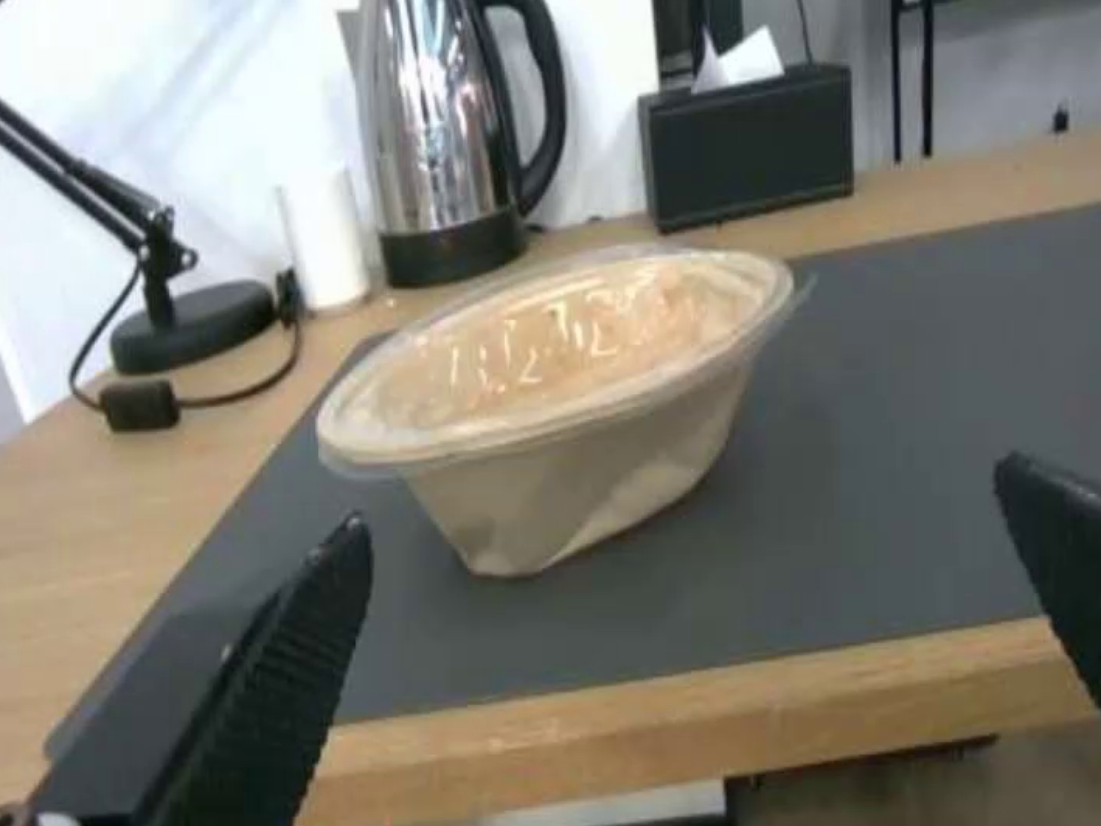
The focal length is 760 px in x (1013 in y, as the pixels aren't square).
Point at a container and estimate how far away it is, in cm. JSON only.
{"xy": [593, 429], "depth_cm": 26.2}
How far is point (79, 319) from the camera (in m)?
0.932
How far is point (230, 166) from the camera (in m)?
0.874
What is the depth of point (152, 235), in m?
0.695
